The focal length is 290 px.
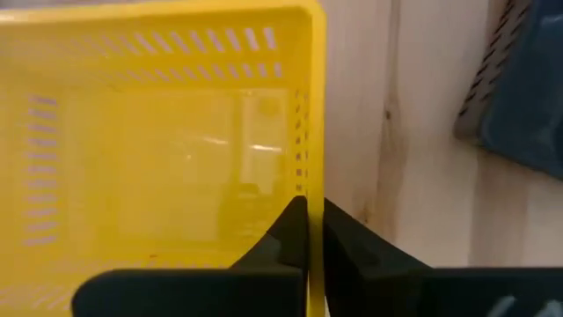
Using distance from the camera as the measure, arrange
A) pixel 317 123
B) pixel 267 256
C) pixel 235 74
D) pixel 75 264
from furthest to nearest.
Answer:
pixel 75 264
pixel 235 74
pixel 317 123
pixel 267 256

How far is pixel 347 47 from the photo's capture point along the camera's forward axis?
0.146 metres

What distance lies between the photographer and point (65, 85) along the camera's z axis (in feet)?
0.519

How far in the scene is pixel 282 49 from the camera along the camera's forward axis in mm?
114

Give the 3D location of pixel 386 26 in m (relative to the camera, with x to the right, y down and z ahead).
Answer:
(0.052, -0.069, 0.145)

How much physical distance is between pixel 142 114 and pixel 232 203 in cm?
7.1

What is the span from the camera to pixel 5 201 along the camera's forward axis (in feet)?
0.478

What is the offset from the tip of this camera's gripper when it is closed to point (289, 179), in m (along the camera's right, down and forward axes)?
(-0.007, -0.010, 0.040)

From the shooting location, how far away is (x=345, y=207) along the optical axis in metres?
0.145

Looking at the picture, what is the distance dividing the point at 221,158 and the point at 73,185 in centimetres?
8.9

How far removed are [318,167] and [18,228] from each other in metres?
0.167

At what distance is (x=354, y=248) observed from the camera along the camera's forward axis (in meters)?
0.065

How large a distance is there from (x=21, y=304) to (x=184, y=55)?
0.470ft

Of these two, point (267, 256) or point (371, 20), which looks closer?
point (267, 256)

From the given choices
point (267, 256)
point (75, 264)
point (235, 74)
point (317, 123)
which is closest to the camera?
point (267, 256)

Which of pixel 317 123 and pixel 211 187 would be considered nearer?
pixel 317 123

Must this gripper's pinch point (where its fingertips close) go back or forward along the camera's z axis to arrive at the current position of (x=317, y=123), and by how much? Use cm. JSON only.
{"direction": "back", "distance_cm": 2.6}

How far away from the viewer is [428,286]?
35 millimetres

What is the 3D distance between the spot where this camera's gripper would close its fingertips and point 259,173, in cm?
5.0

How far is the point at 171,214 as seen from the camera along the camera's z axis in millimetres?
159

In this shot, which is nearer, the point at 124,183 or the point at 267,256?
the point at 267,256

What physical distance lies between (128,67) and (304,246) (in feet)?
0.398

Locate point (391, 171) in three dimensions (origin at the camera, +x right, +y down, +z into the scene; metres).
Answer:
(0.054, 0.005, 0.144)

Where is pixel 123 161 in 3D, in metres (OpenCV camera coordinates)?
(-0.091, 0.000, 0.160)

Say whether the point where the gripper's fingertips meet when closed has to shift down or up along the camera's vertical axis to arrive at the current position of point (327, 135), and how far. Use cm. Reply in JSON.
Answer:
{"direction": "up", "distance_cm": 3.2}

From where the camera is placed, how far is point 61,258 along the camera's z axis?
16.0 cm

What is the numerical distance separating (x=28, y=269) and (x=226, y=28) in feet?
0.533
